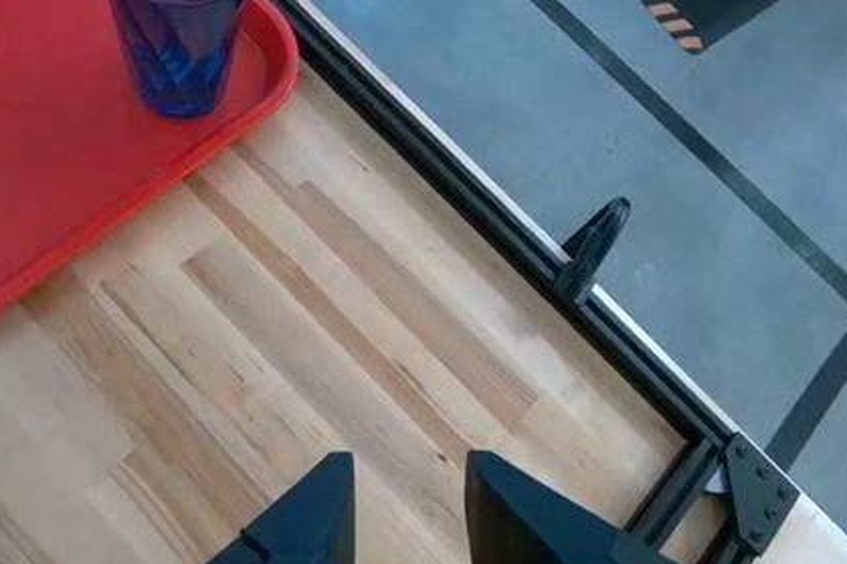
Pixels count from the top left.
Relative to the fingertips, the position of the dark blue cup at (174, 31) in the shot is higher.
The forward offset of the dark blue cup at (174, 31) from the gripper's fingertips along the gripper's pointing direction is 0.32 m.
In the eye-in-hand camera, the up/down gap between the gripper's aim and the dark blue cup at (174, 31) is 0.10 m up.
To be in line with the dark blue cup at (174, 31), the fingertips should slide 0.12 m to the left.
